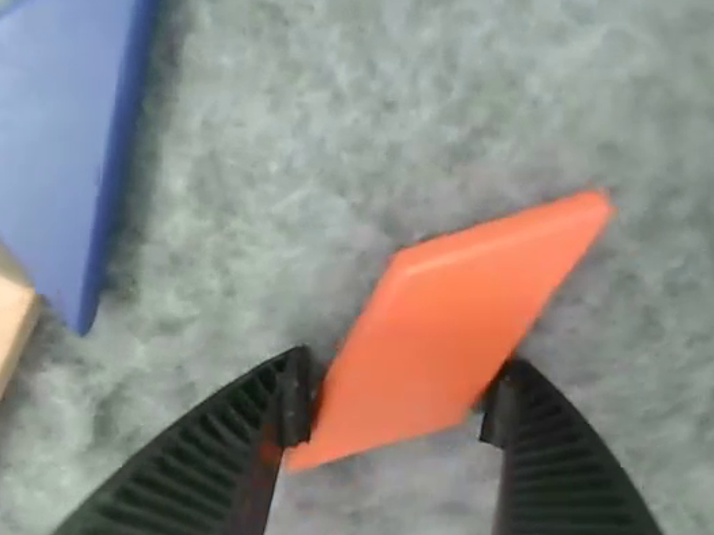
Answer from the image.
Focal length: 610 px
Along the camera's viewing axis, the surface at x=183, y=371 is 0.119 m out.
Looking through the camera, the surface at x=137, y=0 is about 0.084 m away.
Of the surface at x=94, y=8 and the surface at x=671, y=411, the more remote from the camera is the surface at x=671, y=411.
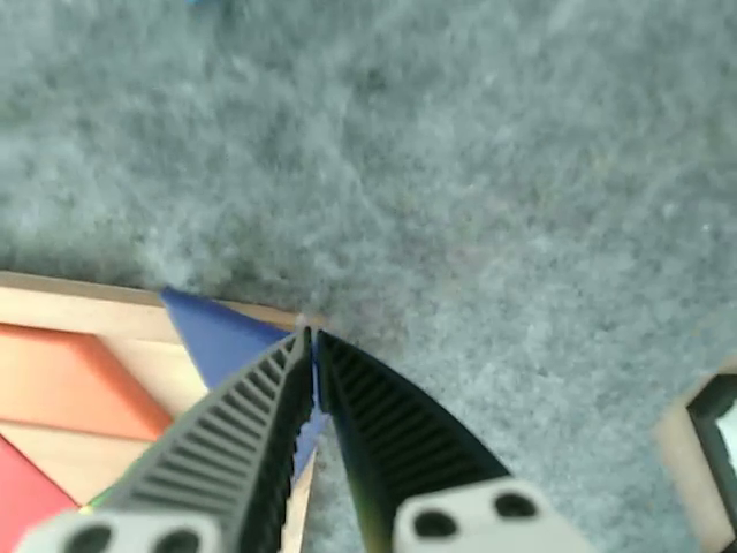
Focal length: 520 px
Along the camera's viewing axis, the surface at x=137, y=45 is 0.113 m out.
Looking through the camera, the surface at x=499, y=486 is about 0.078 m away.
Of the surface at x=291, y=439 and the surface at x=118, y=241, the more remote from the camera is the surface at x=118, y=241.
